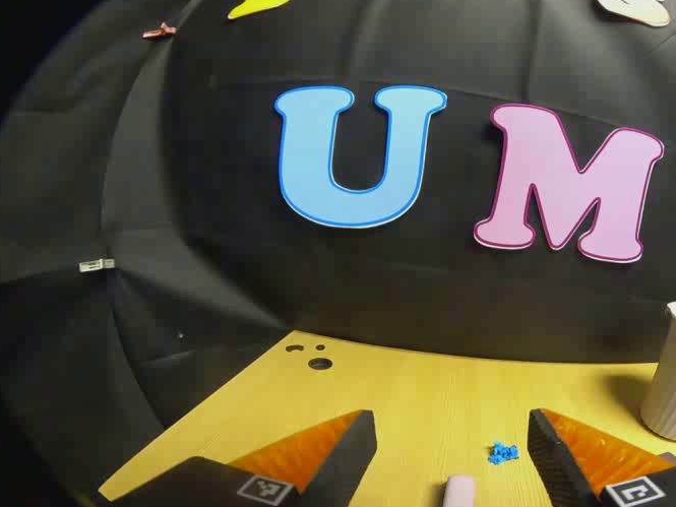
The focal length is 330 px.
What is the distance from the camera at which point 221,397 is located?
0.551 meters

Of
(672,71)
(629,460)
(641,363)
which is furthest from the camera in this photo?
(641,363)

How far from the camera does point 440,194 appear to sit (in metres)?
0.566

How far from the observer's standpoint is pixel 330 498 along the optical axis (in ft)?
0.288

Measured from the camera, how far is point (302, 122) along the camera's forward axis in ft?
2.028

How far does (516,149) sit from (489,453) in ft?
1.930

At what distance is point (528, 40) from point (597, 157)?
31.0cm

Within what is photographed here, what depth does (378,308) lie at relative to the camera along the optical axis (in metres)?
0.679

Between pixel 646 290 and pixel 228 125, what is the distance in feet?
3.336

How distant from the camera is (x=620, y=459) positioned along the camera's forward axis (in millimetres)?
59

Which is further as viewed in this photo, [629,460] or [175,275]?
[175,275]

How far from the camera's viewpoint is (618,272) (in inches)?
17.95

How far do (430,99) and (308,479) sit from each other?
2.040 feet

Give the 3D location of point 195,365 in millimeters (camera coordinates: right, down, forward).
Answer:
(-386, 301, 734)

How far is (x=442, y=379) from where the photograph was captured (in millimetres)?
593

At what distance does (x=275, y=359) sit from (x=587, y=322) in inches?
27.36

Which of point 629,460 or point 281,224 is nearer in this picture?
point 629,460

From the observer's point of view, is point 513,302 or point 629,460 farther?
point 513,302

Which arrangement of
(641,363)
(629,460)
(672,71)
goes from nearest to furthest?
(629,460) < (672,71) < (641,363)

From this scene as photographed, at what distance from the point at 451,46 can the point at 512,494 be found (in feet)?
2.826

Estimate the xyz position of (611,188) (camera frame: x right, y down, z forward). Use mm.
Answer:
(480, -148, 425)

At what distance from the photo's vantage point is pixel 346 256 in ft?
2.195

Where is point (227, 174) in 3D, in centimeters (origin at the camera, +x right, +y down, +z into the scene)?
(-27.2, -20.4, 71.9)
